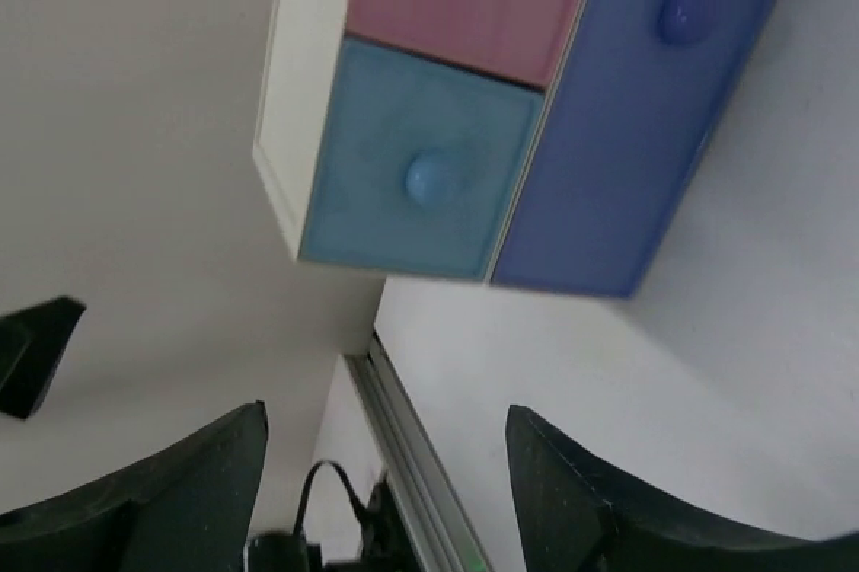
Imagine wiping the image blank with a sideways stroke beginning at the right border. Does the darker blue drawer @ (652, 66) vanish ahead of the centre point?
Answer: Yes.
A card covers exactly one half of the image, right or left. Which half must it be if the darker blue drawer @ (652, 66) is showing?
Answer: Left.
